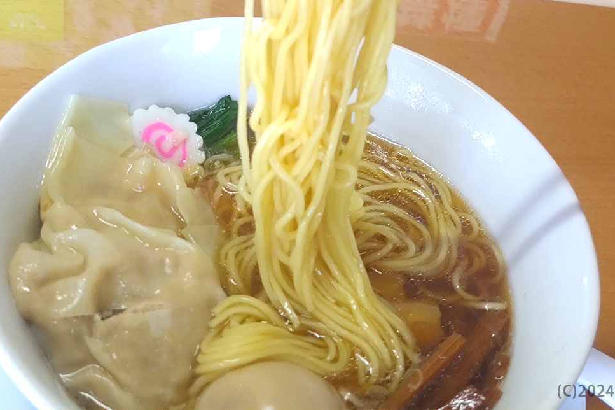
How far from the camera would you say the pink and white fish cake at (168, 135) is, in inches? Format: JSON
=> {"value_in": 12.6}
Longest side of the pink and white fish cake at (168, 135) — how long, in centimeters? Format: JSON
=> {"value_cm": 3.0}
